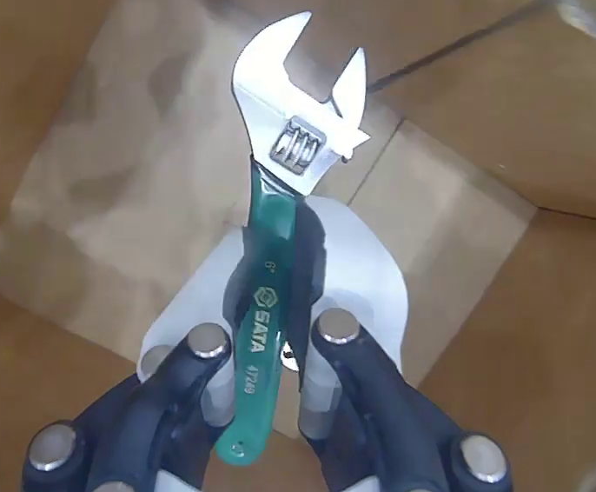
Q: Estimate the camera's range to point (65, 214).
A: approximately 24.6 cm
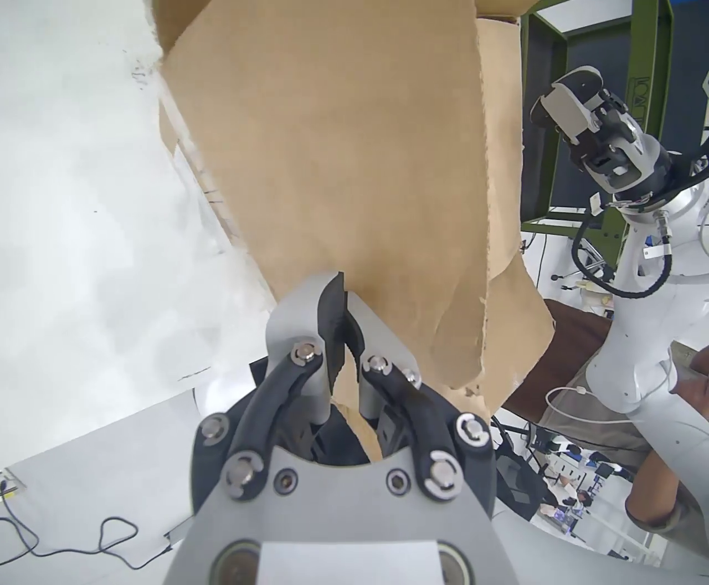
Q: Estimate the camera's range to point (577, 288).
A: approximately 276.7 cm
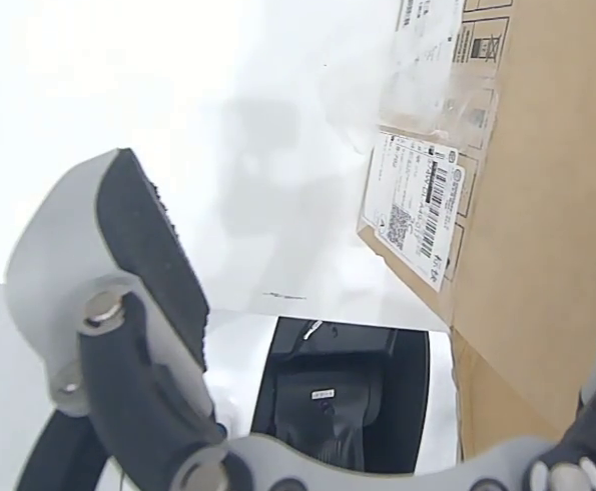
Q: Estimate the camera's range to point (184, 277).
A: approximately 11.3 cm
